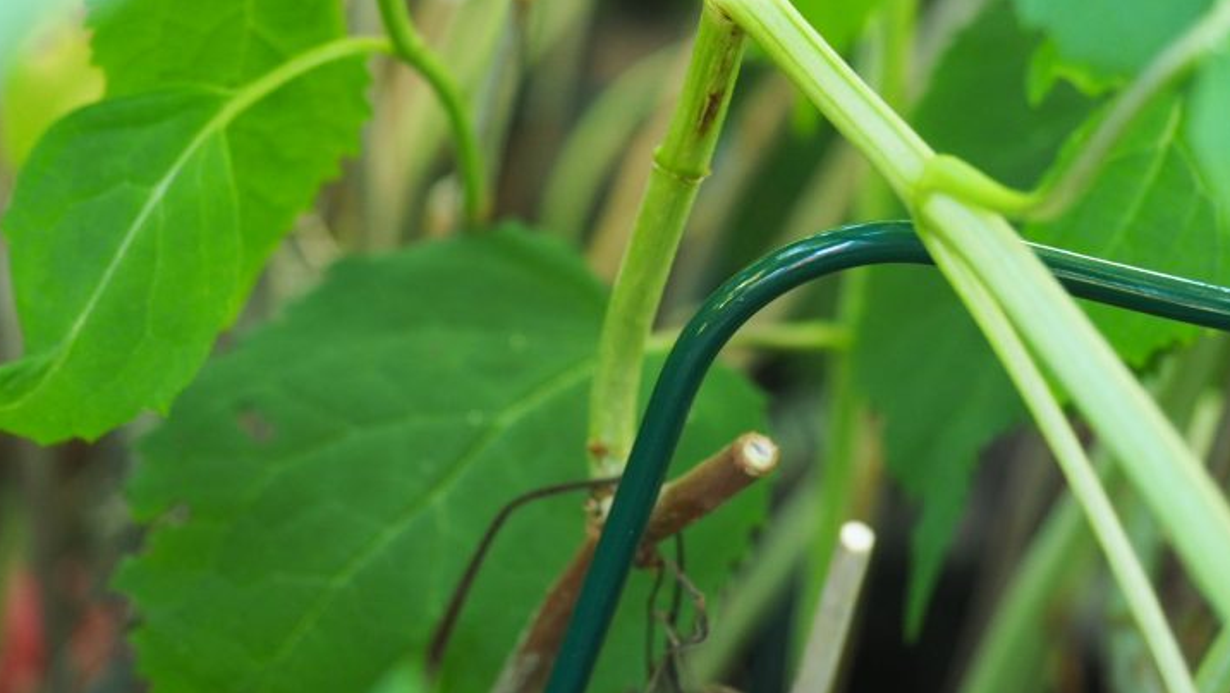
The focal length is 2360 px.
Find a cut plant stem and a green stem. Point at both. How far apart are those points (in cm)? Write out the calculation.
Cut plant stem: pixel (660, 238), depth ≈ 35.9 cm
Green stem: pixel (856, 282), depth ≈ 50.1 cm
Offset in the image plane ≈ 4.7 cm
Depth offset = 50.1 - 35.9 = 14.2 cm
Straight-line distance = sqrt(offset in the image plane^2 + depth offset^2) = sqrt(4.7^2 + 14.2^2) = 15.0 cm
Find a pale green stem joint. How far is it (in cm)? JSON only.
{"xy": [402, 9], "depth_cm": 41.0}
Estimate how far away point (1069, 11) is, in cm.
31.2
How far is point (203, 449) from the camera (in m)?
0.43
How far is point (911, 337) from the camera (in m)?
0.47
